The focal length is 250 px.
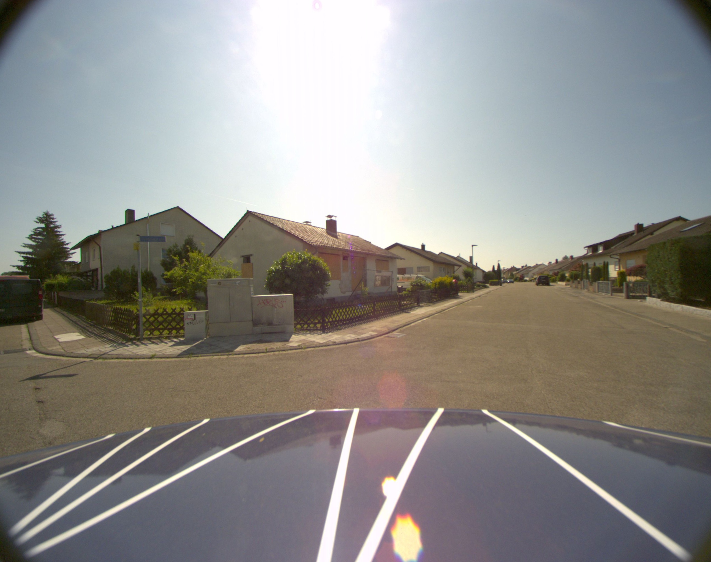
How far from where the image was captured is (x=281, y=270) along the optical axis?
10.3 metres

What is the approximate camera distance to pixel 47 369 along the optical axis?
5.13 metres

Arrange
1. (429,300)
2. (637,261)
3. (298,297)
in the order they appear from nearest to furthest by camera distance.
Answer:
(298,297) < (429,300) < (637,261)

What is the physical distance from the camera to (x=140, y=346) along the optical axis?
21.7ft

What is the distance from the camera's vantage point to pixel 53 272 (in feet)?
127

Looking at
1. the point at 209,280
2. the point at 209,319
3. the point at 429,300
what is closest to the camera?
the point at 209,319

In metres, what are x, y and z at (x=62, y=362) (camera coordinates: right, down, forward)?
(-6.64, 1.76, 5.64)

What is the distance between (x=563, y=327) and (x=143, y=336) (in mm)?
12721

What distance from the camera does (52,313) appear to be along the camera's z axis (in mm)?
15030

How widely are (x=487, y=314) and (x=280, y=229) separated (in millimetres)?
11596

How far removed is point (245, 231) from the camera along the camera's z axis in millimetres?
16329

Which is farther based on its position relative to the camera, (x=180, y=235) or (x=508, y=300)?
(x=180, y=235)

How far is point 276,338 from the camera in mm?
7048

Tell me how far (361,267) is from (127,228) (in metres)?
24.0

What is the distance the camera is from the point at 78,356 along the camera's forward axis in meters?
5.98

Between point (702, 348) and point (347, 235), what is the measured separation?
70.9 feet

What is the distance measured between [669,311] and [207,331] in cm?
1809

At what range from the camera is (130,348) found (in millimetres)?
6396

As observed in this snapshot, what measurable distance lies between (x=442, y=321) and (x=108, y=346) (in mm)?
10709

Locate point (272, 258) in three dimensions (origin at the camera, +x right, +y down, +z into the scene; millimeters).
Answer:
(-4990, -1482, 14831)

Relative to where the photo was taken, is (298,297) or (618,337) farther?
(298,297)

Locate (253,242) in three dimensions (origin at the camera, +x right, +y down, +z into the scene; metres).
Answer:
(-6.54, -2.62, 15.87)

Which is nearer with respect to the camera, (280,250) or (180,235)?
(280,250)
